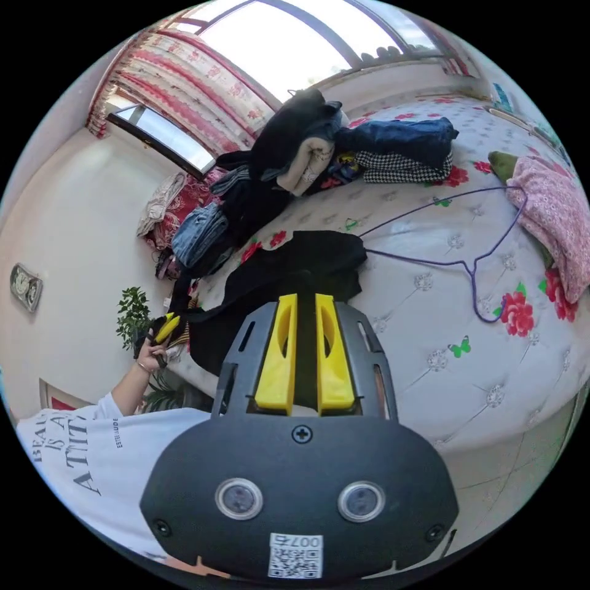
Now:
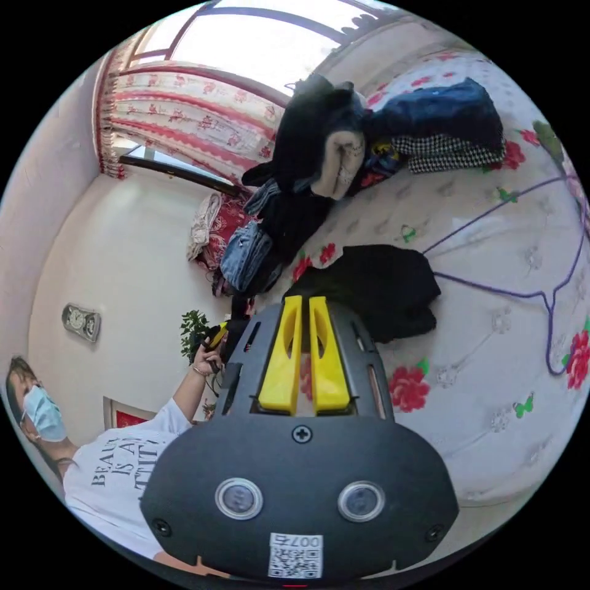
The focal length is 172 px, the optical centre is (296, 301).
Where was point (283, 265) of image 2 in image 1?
[234, 249]
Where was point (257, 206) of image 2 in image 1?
[223, 187]
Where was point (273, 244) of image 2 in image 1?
[229, 226]
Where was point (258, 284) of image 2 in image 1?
[205, 265]
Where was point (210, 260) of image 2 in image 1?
[160, 238]
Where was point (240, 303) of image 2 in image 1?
[183, 285]
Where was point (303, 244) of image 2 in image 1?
[257, 231]
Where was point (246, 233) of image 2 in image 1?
[205, 212]
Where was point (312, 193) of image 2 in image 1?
[276, 184]
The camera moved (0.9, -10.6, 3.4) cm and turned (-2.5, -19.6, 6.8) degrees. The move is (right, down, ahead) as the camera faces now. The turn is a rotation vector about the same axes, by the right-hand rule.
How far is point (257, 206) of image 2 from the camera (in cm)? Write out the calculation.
Same point in image 1: (223, 187)
Lens distortion: too large to triangulate
Depth by eye ≈ 67.1 cm
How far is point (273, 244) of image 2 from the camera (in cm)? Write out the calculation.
Same point in image 1: (229, 226)
Lens distortion: too large to triangulate
Depth by eye ≈ 80.2 cm
